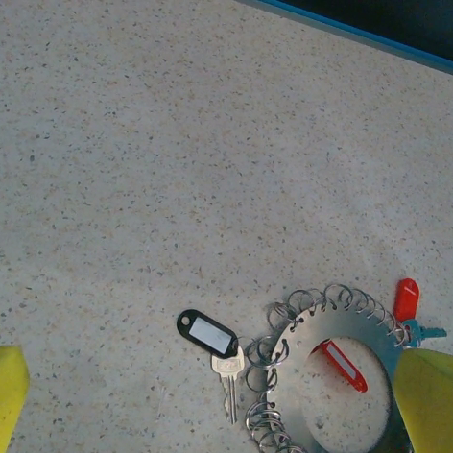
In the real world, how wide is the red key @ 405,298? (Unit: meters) 0.023 m
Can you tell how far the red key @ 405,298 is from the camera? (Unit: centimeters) 33.3 cm
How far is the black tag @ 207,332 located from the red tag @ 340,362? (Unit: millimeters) 107 mm
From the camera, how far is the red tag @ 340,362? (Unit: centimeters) 28.6 cm
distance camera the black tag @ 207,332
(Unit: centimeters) 27.1 cm
